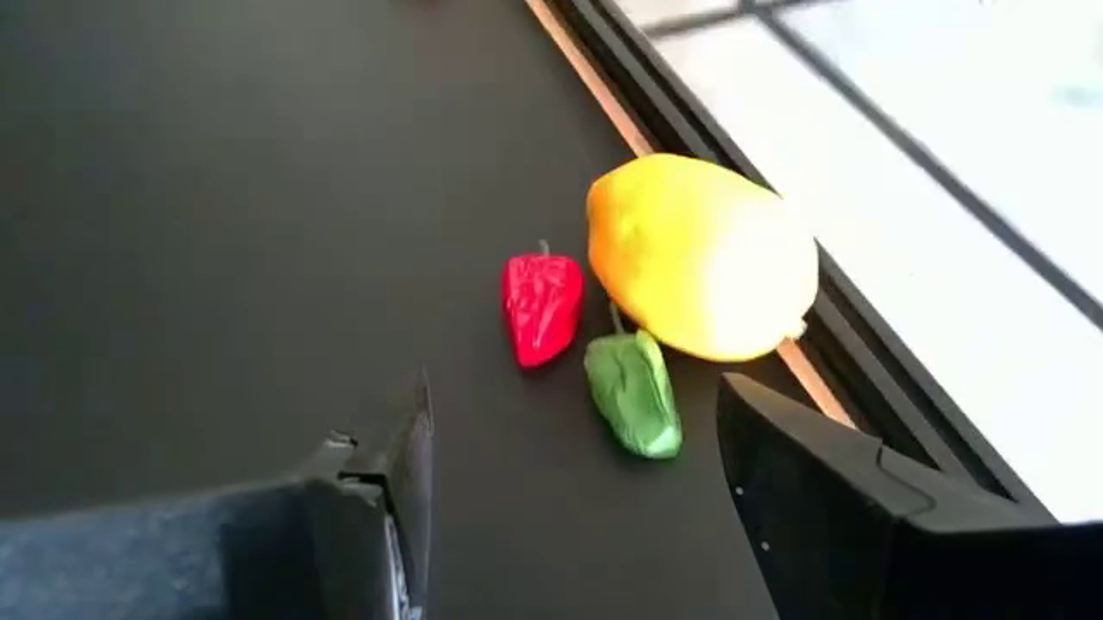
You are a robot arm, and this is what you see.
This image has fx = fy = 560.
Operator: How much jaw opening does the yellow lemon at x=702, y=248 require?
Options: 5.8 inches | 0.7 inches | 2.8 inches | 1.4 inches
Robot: 2.8 inches
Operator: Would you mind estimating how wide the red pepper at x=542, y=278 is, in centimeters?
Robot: 2.5 centimeters.
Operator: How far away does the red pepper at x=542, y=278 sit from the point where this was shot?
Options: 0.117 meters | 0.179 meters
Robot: 0.179 meters
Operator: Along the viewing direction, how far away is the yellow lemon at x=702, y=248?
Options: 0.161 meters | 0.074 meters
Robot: 0.161 meters
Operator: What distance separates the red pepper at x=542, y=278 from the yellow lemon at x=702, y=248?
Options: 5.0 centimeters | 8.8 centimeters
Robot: 5.0 centimeters
